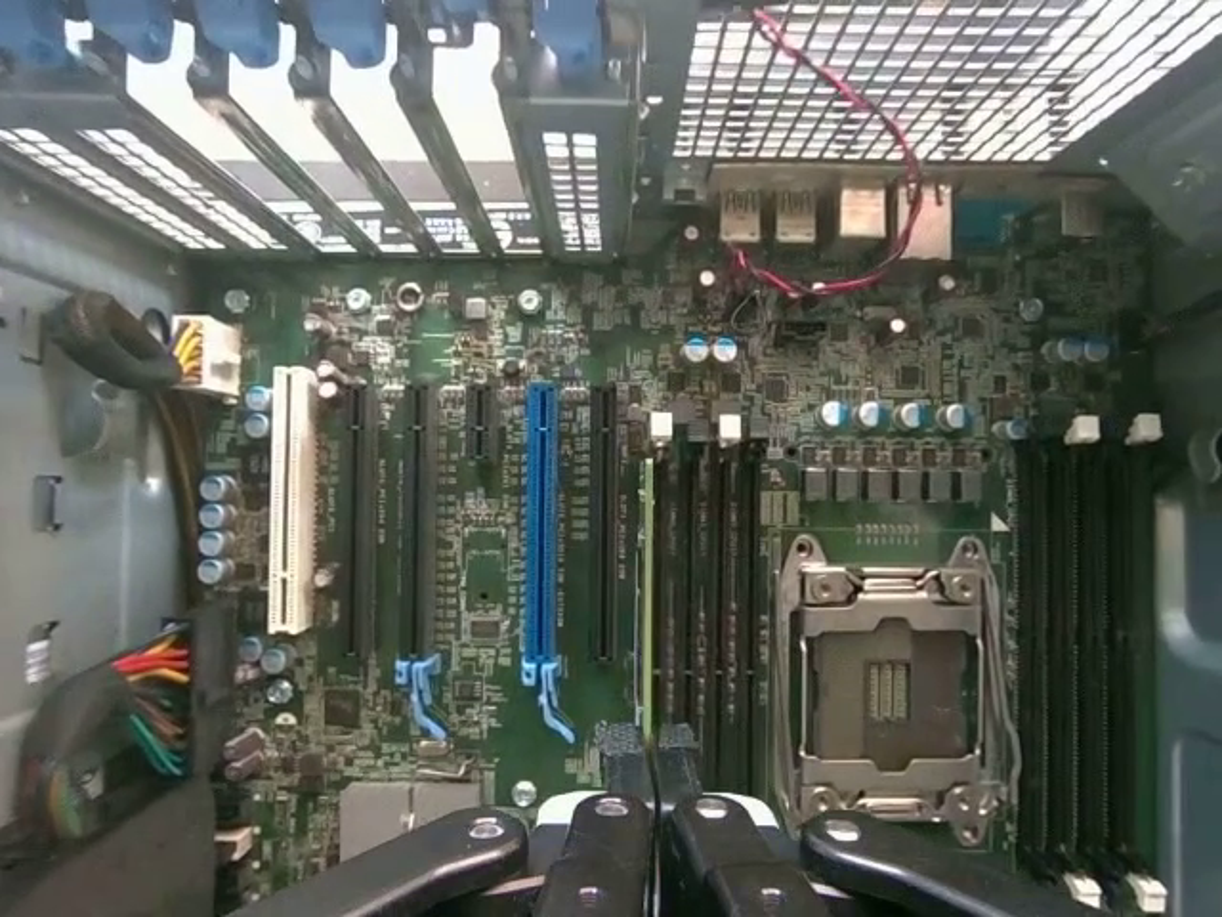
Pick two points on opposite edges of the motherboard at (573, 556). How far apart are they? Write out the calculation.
Actual size: about 27.1 cm
Opposite edges: (207, 576), (1023, 533)
Size in the image = sqrt((1023 - 207)^2 + (576 - 533)^2) = 817 px
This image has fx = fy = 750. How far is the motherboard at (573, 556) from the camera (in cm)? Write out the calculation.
Distance from the camera = focal length * actual size / size in the image = 750 * 27.1 / 817 = 24.9 cm
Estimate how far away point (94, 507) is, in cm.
21.1
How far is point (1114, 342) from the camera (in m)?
0.254
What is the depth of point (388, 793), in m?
0.243
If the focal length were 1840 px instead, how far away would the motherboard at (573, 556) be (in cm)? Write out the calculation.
Distance from the camera = focal length * actual size / size in the image = 1840 * 27.1 / 817 = 61.0 cm
